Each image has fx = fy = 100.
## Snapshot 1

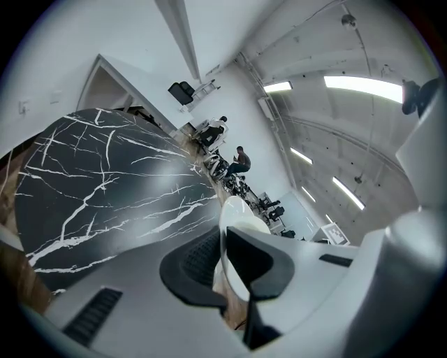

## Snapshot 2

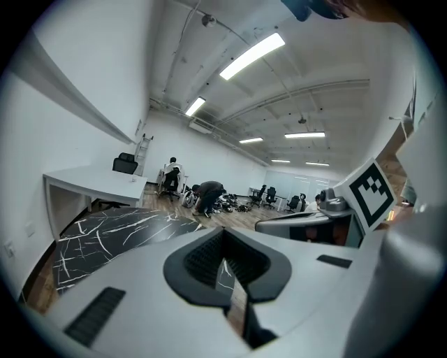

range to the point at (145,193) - 2.81 metres.
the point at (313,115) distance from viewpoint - 2.29 metres.
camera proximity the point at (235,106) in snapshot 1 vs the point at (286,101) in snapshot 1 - The point at (286,101) in snapshot 1.
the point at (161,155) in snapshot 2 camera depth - 3.92 metres.
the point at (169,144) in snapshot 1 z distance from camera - 0.56 metres.
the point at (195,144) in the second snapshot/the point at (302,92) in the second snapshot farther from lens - The point at (195,144) in the second snapshot.
